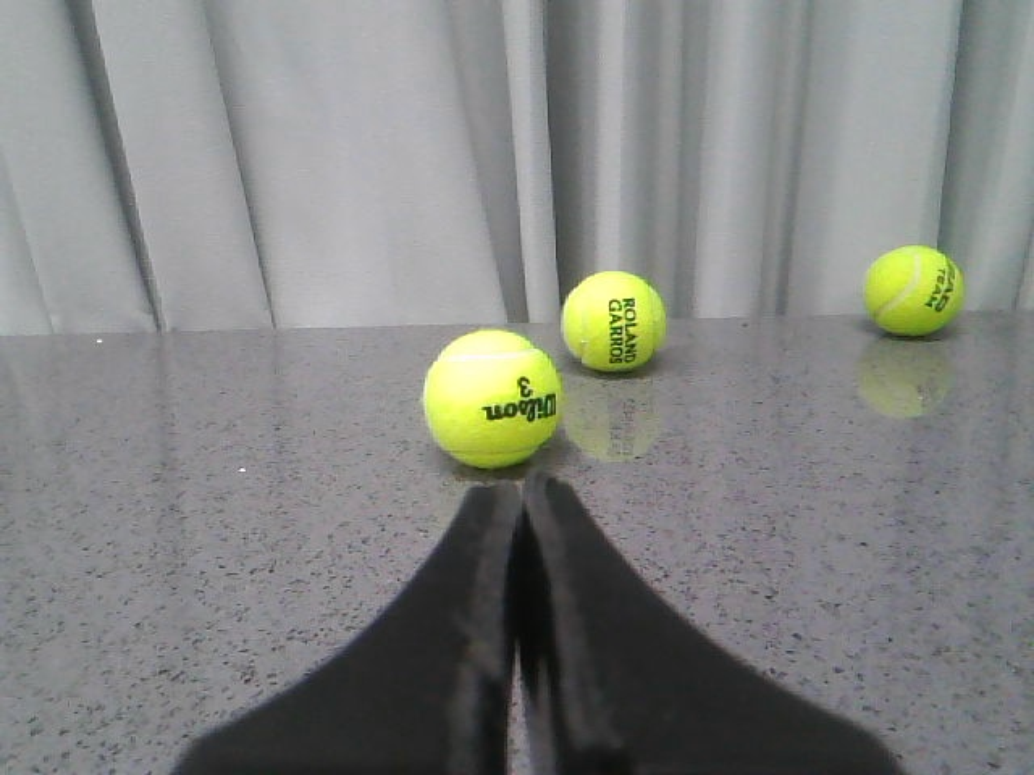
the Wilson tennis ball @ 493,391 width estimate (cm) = 6.7
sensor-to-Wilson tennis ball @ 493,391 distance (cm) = 36.4
